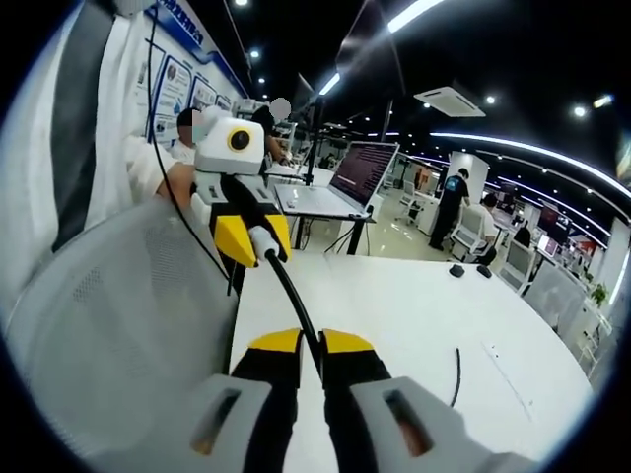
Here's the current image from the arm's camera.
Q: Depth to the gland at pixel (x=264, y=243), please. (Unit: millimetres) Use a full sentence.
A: The gland at pixel (x=264, y=243) has a depth from the camera of 156 millimetres.
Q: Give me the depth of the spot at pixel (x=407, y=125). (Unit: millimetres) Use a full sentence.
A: The distance from the camera to the spot at pixel (x=407, y=125) is 4725 millimetres.
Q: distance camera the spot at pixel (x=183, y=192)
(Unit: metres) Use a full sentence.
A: The z-distance from the camera to the spot at pixel (x=183, y=192) is 0.242 metres.
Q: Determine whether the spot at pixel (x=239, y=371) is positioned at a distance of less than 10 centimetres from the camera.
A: Yes.
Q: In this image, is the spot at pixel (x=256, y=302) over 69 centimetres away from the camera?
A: No.
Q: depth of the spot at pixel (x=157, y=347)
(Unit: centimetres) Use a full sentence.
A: The spot at pixel (x=157, y=347) is at a depth of 17.0 centimetres.
